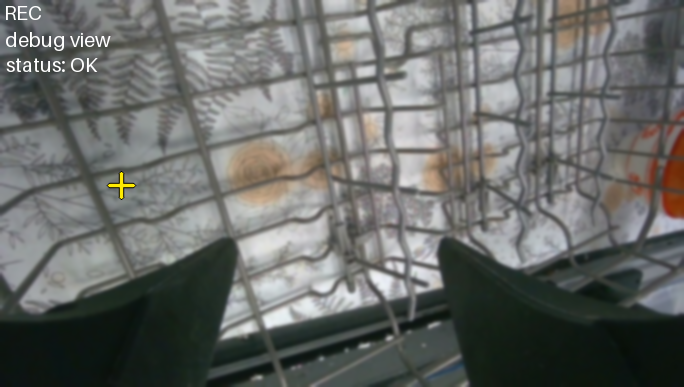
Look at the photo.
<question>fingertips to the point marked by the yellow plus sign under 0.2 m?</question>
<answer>Yes.</answer>
